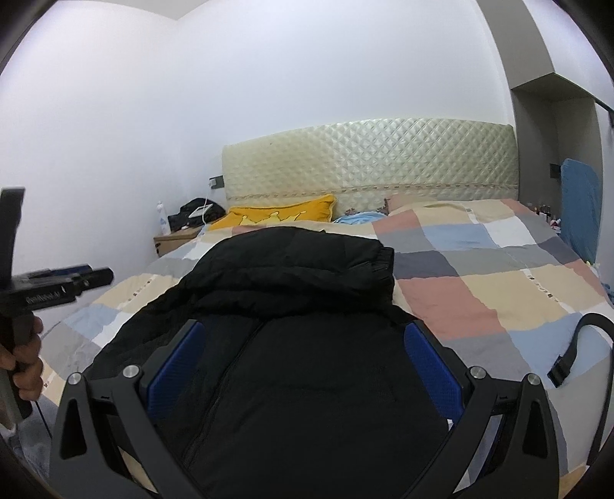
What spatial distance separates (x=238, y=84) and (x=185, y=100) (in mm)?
485

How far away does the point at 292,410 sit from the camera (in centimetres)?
22.3

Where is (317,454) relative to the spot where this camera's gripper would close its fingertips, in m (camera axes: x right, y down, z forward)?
(0.011, 0.160, 0.037)

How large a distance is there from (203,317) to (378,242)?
384mm

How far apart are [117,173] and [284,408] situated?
5.017 feet

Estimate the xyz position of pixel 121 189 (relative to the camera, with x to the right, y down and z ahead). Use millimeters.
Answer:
(-1127, -385, 1086)

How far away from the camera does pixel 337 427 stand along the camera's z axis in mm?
196

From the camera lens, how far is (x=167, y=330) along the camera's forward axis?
0.407 meters

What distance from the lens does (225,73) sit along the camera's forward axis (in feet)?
3.837

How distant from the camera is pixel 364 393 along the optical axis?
9.27 inches

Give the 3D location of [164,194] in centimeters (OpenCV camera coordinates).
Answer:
(-99.8, -41.1, 142.1)

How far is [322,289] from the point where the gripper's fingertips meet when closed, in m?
0.258

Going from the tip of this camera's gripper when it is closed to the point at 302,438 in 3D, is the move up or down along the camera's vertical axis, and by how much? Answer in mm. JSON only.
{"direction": "down", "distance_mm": 154}

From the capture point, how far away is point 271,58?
1063 millimetres

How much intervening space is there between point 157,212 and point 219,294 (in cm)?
131.7

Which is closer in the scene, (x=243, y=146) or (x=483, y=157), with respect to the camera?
(x=483, y=157)

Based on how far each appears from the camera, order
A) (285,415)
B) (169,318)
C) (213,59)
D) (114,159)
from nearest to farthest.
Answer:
(285,415) → (169,318) → (114,159) → (213,59)

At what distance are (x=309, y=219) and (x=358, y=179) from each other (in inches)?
14.55

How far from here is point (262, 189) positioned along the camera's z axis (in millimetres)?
1321

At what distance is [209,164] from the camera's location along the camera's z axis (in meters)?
1.488

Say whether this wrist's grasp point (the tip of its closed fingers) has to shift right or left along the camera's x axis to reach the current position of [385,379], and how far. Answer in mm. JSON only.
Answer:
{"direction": "right", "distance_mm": 99}

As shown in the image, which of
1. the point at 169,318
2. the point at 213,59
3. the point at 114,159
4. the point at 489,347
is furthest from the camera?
the point at 213,59

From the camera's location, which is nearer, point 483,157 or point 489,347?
point 489,347

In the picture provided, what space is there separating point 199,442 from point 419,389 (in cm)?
26.3

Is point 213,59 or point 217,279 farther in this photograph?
point 213,59

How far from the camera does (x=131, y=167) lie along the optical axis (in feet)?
3.706

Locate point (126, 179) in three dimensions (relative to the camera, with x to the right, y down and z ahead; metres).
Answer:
(-1.117, -0.458, 1.106)
